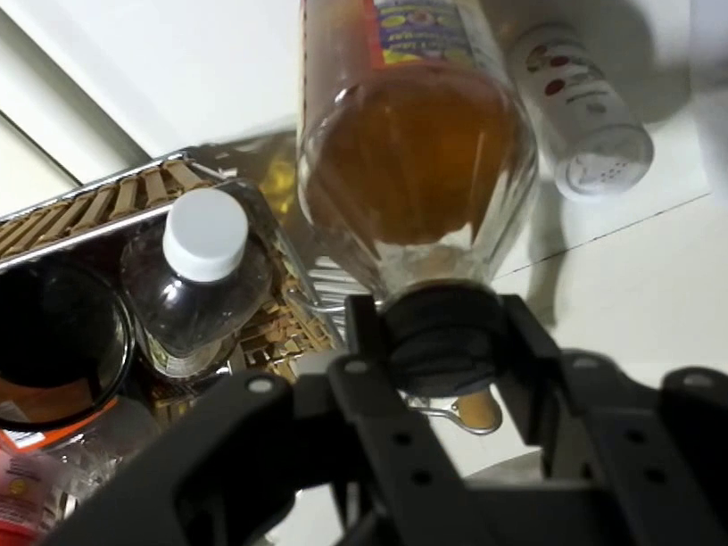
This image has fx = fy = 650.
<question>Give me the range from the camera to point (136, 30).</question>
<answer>It's 0.300 m away.</answer>
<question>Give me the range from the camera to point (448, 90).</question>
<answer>It's 0.169 m away.</answer>
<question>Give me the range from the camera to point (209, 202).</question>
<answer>It's 0.237 m away.</answer>
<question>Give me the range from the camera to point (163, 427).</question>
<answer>It's 0.443 m away.</answer>
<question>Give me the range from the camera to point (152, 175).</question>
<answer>It's 0.322 m away.</answer>
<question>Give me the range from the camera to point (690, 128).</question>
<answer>It's 0.382 m away.</answer>
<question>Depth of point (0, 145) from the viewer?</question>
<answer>Depth: 0.329 m.</answer>
